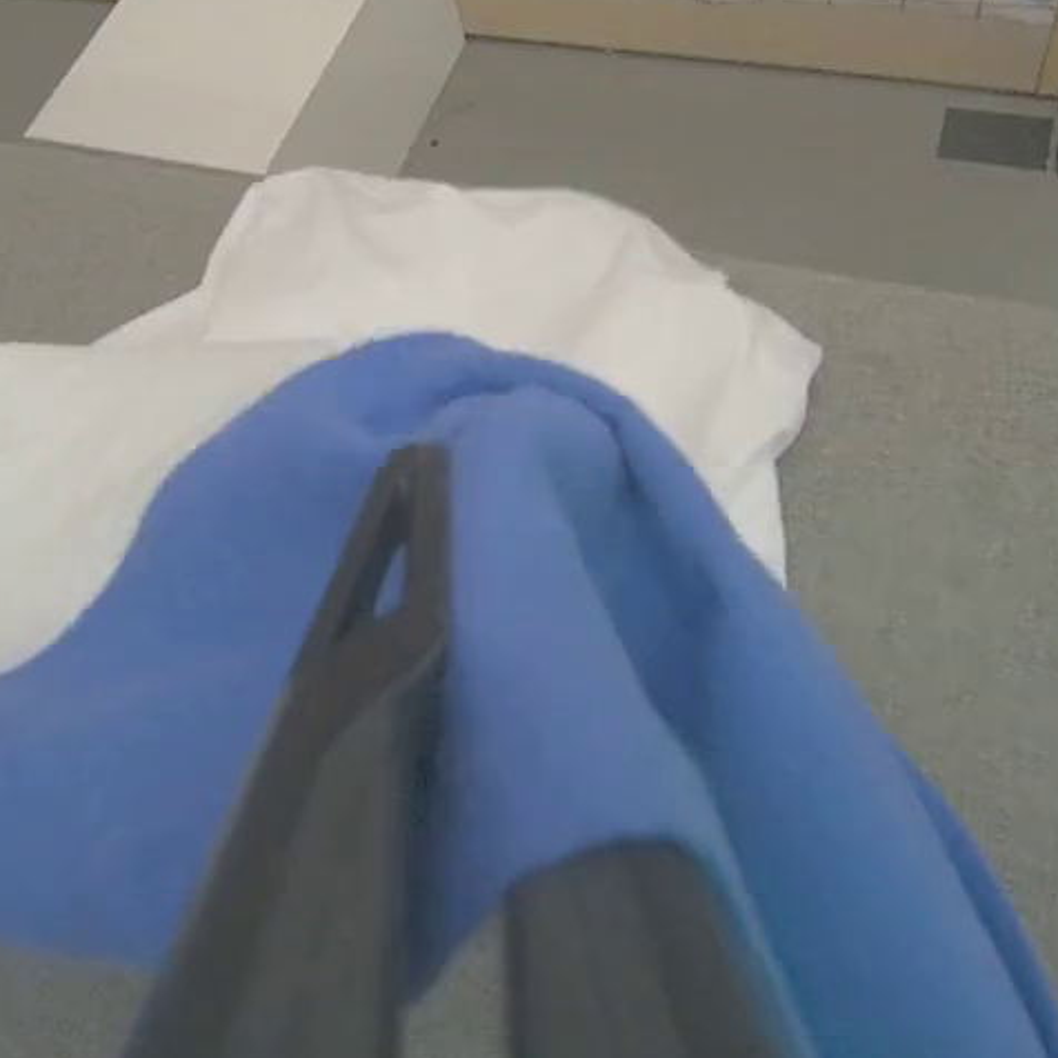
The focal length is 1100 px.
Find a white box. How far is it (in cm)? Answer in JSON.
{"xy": [265, 63], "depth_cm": 80.9}
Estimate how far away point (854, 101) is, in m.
0.836
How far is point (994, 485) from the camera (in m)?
0.292
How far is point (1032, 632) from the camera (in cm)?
26.8
